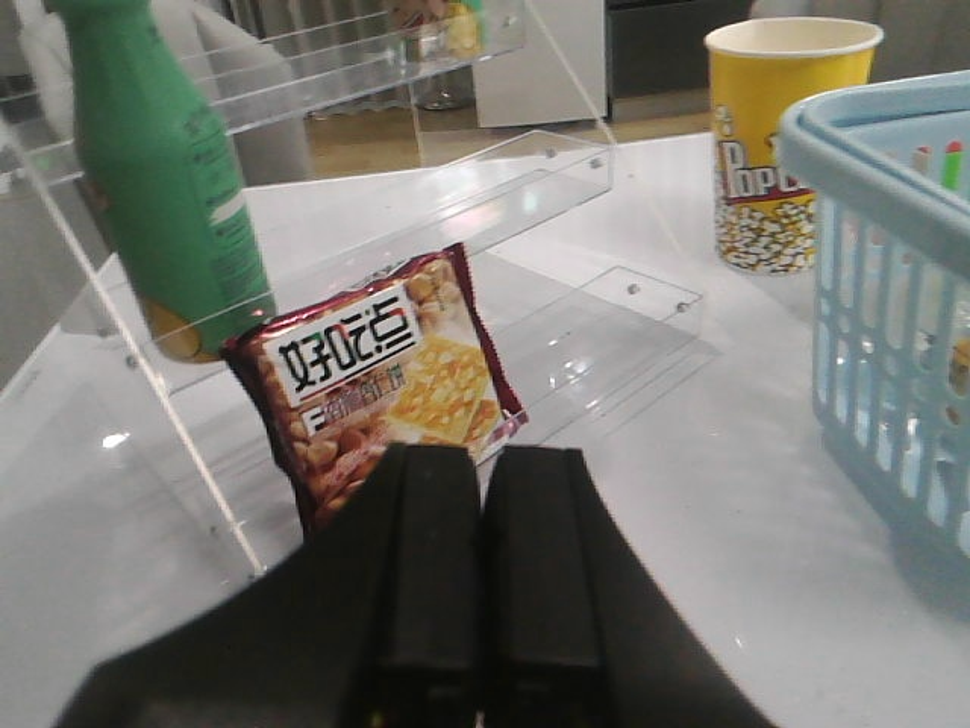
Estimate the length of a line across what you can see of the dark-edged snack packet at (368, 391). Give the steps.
Physical size ≈ 13.6 cm
Opposite edges: (268, 434), (490, 341)
Apparent size = √((490 − 268)² + (434 − 341)²) = 241 px
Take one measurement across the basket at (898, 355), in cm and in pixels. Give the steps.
Physical size ≈ 21.5 cm
Opposite edges: (874, 85), (874, 504)
Apparent size = 504 − 85 = 419 px
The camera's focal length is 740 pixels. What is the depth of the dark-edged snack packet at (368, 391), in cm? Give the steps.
Depth = focal length × physical size ÷ apparent size = 740 × 13.6 ÷ 241 = 41.8 cm
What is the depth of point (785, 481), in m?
0.41
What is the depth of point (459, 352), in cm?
41.5
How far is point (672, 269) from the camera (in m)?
0.64
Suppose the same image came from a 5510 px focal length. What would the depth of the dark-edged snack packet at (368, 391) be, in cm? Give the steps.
Depth = focal length × physical size ÷ apparent size = 5510 × 13.6 ÷ 241 = 310.9 cm
